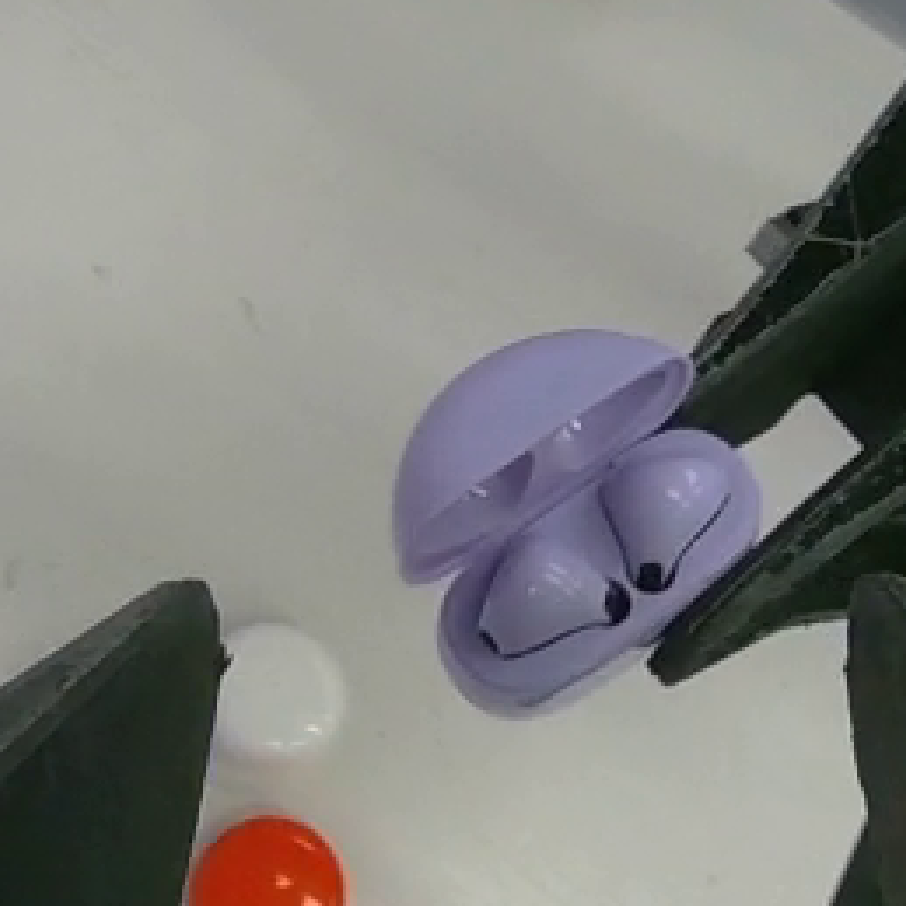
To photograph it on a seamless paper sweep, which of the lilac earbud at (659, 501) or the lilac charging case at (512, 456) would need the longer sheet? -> the lilac charging case
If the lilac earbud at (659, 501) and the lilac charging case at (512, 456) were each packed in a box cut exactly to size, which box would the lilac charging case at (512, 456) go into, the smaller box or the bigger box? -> the bigger box
